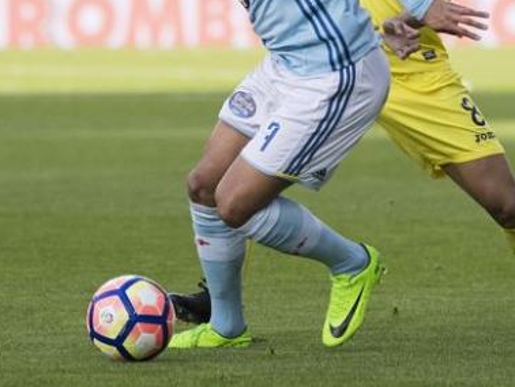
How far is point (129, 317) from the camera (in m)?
14.094
